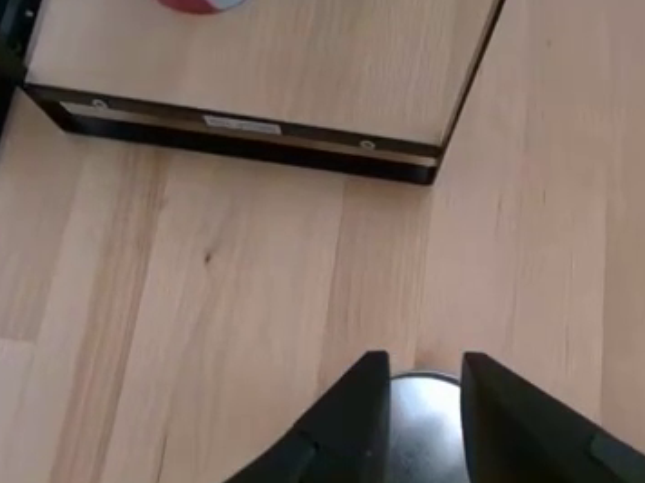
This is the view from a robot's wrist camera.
Has the surface at (437,447) got more than 0.1 meters of space between it and the camera?
yep

Let me know the depth of the surface at (182,281). Answer in meters. Round it.
0.31 meters

Is the distance from the camera to the surface at (529,136) smaller than the distance from the camera to the surface at (189,482)?
nope

